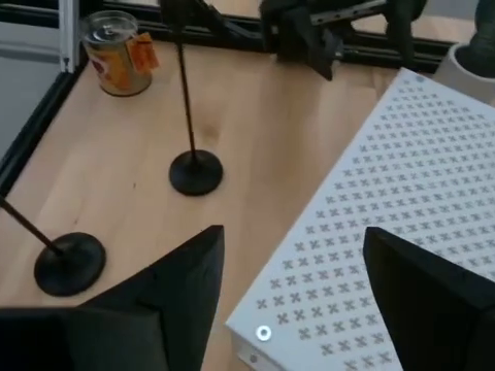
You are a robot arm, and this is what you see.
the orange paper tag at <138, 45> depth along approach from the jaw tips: 0.383 m
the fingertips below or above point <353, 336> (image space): above
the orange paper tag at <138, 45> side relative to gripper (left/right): left
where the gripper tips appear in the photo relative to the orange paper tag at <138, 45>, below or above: below
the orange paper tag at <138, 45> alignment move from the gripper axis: left 0.182 m / up 0.073 m
